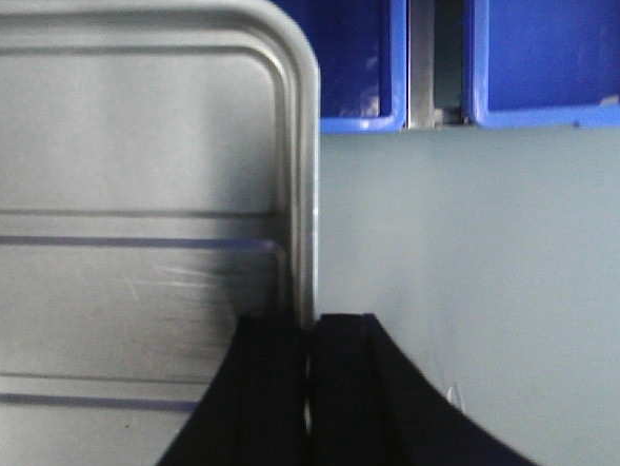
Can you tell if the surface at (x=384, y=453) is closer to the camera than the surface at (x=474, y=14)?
yes
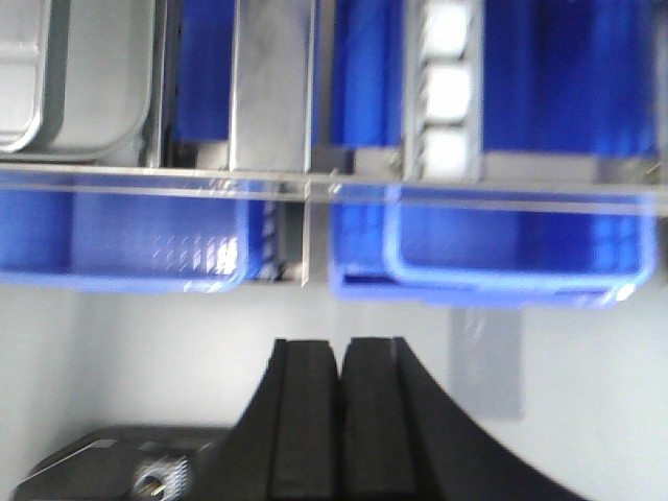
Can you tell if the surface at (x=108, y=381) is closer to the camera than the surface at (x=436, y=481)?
no
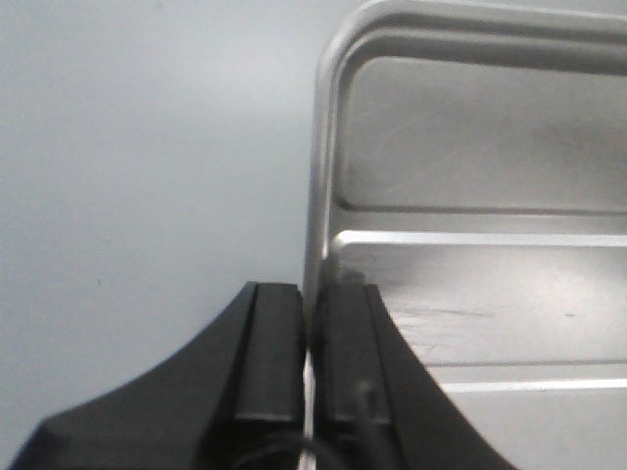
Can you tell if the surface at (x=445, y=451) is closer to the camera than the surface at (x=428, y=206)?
yes
